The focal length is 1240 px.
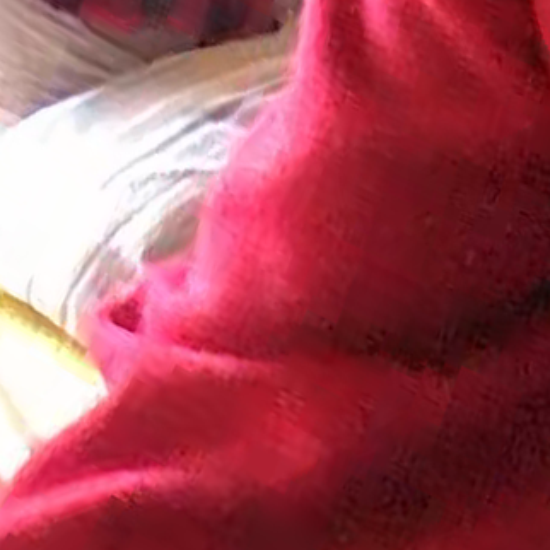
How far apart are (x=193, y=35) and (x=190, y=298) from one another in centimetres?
77.0

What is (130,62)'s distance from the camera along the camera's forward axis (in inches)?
40.49

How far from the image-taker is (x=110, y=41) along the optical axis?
1011 mm

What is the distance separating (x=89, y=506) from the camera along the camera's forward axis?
26.7 cm

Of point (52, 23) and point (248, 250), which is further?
point (52, 23)

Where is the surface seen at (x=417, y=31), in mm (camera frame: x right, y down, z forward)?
(30, -51, 256)

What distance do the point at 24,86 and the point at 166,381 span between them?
30.00 inches

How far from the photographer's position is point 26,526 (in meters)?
0.268

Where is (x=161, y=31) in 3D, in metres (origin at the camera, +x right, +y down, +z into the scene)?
(-0.095, -0.202, 1.026)

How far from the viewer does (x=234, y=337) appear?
0.278 metres

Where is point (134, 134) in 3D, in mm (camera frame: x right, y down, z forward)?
(-94, -94, 829)

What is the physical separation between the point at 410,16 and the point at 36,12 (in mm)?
777

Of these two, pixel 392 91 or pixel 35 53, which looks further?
pixel 35 53

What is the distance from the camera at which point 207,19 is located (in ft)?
3.385

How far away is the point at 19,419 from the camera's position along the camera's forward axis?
0.825m

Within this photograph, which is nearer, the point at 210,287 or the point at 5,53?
the point at 210,287

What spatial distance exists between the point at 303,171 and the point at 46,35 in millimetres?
763

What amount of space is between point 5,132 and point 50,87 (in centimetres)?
6.3

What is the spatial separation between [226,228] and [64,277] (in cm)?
51.4

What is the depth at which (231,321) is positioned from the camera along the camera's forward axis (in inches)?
10.99

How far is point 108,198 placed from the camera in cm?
79.9
